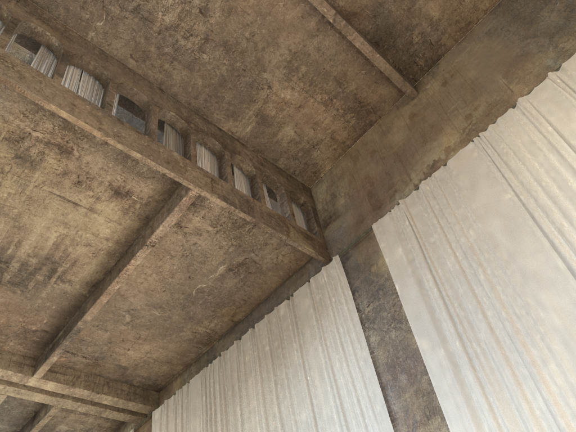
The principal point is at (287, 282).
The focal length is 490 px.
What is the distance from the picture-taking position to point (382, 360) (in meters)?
8.91

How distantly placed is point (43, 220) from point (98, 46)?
3538mm

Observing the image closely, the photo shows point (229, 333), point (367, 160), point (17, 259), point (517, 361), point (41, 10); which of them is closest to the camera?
point (517, 361)

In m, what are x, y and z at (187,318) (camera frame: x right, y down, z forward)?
(-2.58, 0.91, 12.61)

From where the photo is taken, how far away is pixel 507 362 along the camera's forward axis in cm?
695

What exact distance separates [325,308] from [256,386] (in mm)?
2461

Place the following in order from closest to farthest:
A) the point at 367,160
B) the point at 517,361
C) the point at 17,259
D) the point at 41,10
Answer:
the point at 517,361 → the point at 41,10 → the point at 17,259 → the point at 367,160

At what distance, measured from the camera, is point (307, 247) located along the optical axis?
10668mm

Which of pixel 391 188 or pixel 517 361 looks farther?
pixel 391 188

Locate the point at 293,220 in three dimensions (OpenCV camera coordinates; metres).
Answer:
(0.13, -1.40, 11.01)

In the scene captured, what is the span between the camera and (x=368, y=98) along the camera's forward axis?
11.3 metres

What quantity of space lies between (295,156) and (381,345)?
544cm

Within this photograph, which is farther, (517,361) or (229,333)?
(229,333)

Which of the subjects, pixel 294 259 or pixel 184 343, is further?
pixel 184 343

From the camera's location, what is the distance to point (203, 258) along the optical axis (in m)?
11.1

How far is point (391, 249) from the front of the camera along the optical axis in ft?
31.3

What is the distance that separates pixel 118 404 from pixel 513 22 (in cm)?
1332

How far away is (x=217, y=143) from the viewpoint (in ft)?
35.2

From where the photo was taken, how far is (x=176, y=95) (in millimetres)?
10567

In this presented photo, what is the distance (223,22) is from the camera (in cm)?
963

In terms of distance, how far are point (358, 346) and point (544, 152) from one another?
14.7 ft

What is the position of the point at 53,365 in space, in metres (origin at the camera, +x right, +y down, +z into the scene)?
(-6.24, 2.21, 13.16)

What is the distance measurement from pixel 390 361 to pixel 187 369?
23.8ft
